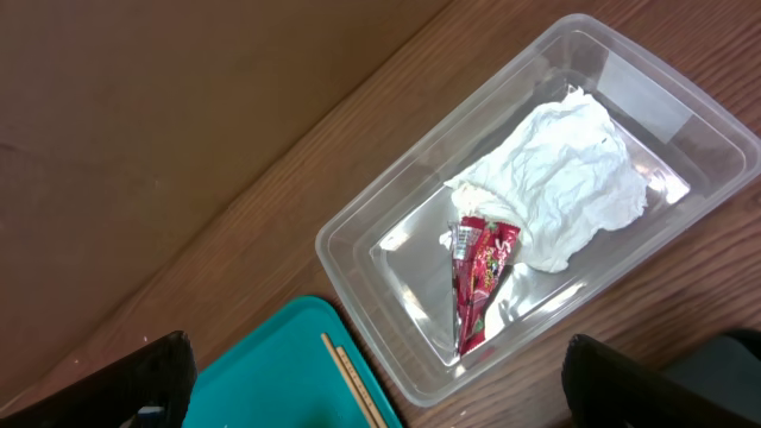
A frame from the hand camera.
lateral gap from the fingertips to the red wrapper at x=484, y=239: right: 100 millimetres
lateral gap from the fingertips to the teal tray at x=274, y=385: left: 131 millimetres
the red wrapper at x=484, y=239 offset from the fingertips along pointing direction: 250 millimetres
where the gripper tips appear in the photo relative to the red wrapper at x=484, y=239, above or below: below
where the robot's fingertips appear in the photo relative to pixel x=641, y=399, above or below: above
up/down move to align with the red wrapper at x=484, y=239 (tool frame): down: 104 millimetres
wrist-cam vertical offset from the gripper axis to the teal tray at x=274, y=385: down: 327 millimetres
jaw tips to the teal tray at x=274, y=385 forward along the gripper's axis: 276 millimetres
